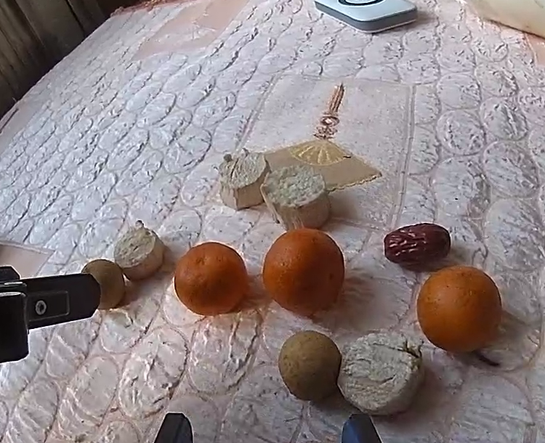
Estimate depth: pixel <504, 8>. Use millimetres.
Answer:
296
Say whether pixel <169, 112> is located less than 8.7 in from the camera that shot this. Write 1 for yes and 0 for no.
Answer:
0
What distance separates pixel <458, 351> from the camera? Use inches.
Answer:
5.8
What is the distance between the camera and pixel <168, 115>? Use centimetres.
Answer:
33.5
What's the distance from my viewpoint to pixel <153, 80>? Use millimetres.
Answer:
391
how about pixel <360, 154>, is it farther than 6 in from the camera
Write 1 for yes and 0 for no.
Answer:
1
